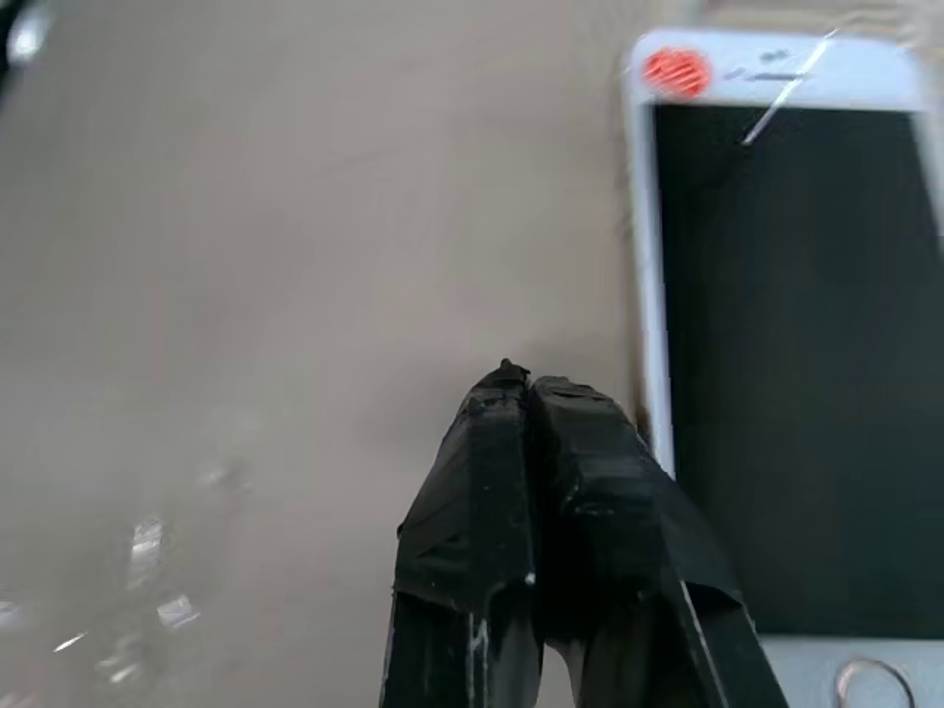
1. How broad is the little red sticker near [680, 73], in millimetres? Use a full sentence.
The width of the little red sticker near [680, 73] is 14 millimetres.
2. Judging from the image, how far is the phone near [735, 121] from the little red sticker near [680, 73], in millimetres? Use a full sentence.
The segment joining the phone near [735, 121] and the little red sticker near [680, 73] has a length of 16 millimetres.
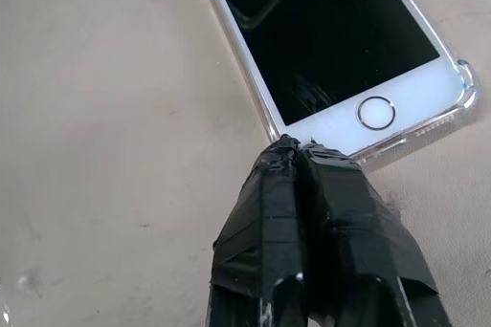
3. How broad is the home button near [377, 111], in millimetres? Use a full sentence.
The width of the home button near [377, 111] is 10 millimetres.
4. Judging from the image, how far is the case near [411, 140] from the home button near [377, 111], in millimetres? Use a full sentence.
The segment joining the case near [411, 140] and the home button near [377, 111] has a length of 12 millimetres.
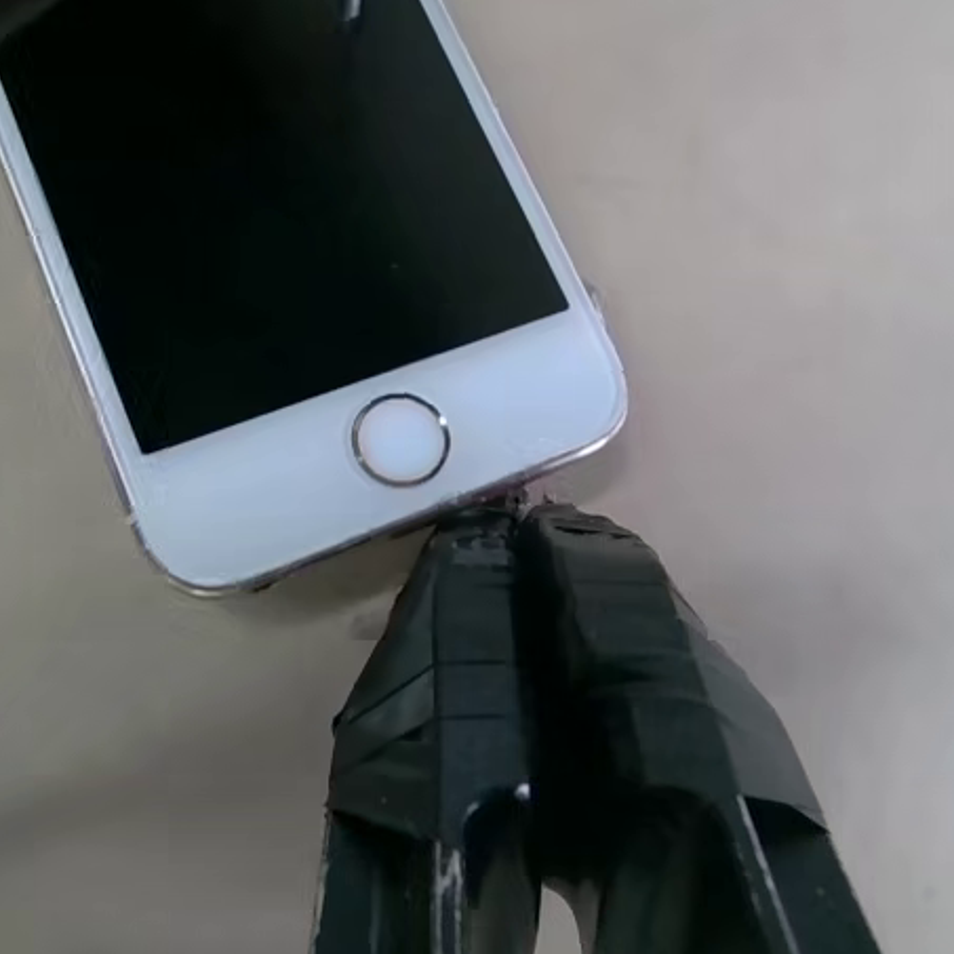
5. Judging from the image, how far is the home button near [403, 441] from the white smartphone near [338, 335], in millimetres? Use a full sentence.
The segment joining the home button near [403, 441] and the white smartphone near [338, 335] has a length of 14 millimetres.
